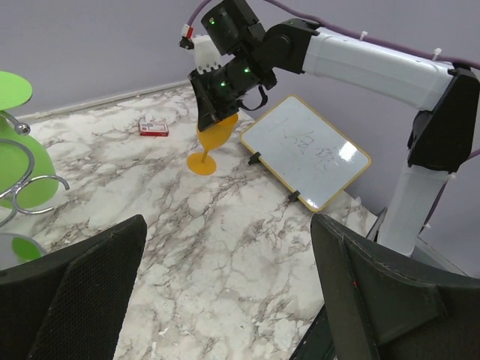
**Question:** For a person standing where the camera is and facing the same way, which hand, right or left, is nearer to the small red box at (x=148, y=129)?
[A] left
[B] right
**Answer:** [A]

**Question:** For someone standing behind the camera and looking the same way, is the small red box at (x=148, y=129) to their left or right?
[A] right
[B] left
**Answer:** [B]

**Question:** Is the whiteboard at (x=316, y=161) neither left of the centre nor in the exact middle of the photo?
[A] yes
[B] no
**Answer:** [A]

